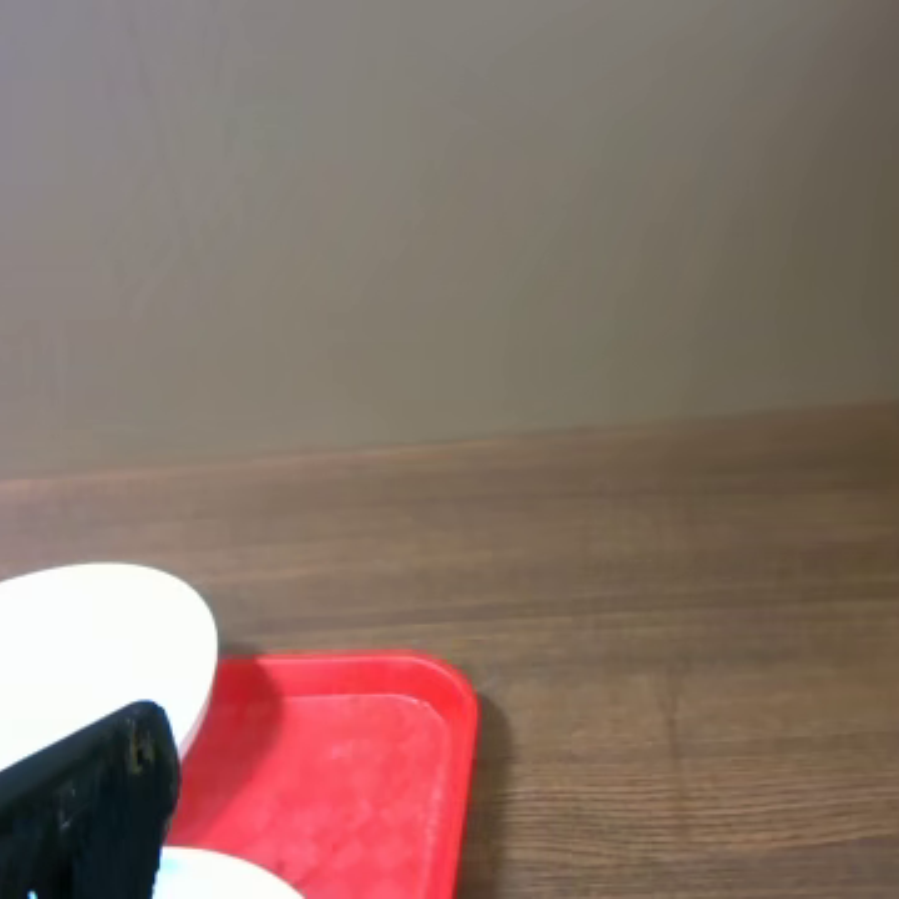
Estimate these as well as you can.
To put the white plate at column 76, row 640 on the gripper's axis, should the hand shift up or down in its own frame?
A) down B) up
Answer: A
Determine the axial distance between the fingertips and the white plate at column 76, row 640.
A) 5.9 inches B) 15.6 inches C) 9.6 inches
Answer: C
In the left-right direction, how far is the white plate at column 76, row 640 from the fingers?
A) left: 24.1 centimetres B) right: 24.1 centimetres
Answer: A
